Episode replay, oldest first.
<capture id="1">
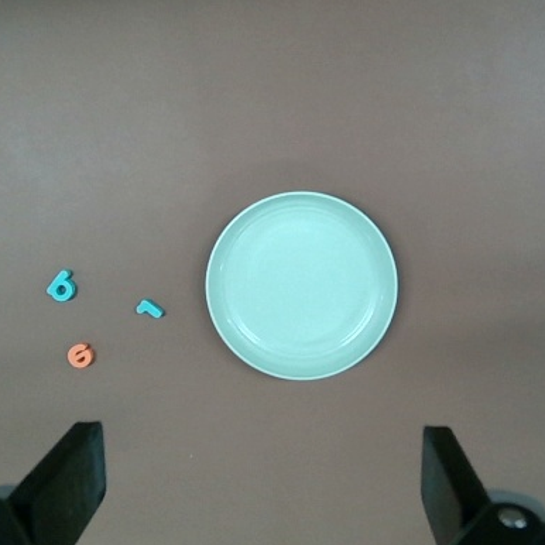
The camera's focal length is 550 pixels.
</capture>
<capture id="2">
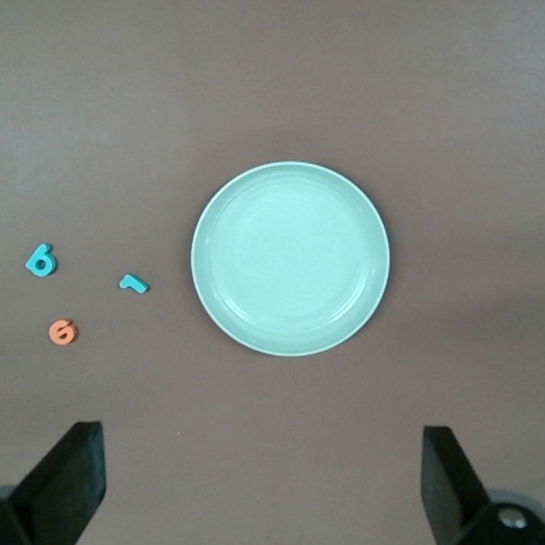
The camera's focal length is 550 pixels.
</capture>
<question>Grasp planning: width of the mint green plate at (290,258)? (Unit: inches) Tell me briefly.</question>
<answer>It measures about 7.9 inches.</answer>
